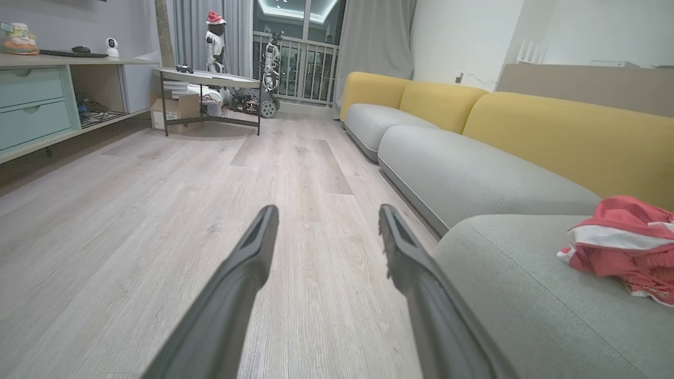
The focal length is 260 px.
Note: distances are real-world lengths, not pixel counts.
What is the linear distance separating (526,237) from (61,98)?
1.884 meters

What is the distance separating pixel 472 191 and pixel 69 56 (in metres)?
2.170

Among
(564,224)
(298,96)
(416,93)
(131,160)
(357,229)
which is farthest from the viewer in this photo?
(298,96)

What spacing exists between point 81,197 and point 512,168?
181.6 cm

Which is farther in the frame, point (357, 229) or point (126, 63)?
point (126, 63)

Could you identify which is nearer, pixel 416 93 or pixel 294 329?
pixel 294 329

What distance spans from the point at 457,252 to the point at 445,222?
46.6cm

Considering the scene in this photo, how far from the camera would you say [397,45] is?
3318 mm

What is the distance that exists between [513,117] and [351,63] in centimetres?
247.7

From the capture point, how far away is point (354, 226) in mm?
1144

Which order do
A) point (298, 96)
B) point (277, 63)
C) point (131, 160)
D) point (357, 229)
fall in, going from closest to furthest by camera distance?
point (357, 229) → point (131, 160) → point (277, 63) → point (298, 96)

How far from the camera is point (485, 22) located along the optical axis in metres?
2.131

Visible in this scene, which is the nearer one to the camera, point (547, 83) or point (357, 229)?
point (357, 229)

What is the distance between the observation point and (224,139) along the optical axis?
6.675 ft

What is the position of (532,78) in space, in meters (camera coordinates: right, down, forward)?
(1.287, -0.665, 1.630)

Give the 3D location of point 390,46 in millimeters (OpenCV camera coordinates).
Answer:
(726, -1757, 3332)

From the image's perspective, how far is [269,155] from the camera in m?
1.835

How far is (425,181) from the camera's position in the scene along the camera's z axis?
1.226 meters

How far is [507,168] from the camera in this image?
104.9cm

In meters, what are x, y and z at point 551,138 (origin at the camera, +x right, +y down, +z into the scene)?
(1.043, -0.202, 1.206)

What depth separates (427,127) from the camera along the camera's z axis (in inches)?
70.60

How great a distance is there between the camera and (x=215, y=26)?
2.794m

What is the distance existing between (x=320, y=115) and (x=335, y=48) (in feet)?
3.151
